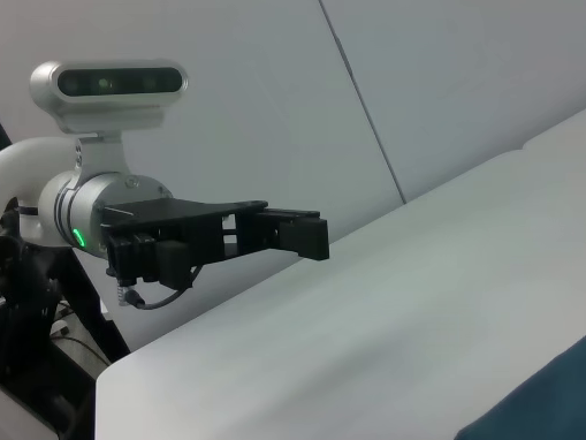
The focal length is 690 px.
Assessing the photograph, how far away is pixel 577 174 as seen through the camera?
2.439ft

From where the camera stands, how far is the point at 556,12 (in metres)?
0.923

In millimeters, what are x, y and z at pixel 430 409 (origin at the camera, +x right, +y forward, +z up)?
(92, 472, -127)

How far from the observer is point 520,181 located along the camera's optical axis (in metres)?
0.795

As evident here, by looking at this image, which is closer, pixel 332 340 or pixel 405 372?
pixel 405 372

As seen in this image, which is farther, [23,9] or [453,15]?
[453,15]

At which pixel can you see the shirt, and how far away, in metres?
[577,407], 0.406 metres

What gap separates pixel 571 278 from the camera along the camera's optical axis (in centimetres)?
55.0

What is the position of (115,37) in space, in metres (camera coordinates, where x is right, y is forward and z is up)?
(-0.204, 0.803, 0.210)

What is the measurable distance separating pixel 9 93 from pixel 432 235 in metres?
0.498

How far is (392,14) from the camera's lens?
0.873 meters

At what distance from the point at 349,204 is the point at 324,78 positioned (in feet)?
0.544

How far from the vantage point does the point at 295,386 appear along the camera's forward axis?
0.584 meters

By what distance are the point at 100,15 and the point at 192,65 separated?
0.379 feet

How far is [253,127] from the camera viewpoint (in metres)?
0.863

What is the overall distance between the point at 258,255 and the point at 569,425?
1.752 ft

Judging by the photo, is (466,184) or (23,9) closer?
(23,9)

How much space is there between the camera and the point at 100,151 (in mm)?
478
